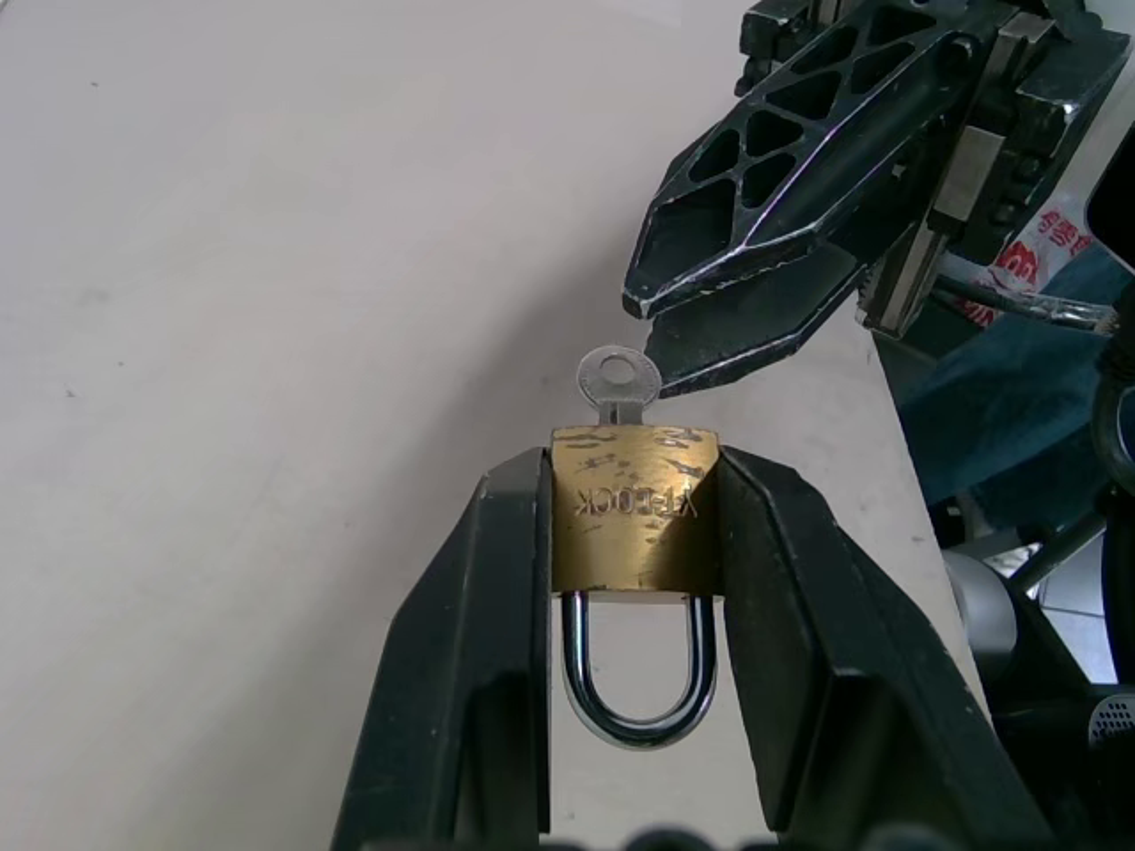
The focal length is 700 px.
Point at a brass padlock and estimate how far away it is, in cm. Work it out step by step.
Position in the image: (635, 486)
Endpoints: (635, 351), (635, 747)
Apparent size = 747 - 351 = 396 px
True size ≈ 5.9 cm
Depth = focal length · true size / apparent size = 700 · 5.9 / 396 = 10.4 cm
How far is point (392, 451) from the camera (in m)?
0.23
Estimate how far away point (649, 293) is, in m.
0.11
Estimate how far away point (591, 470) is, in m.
0.10
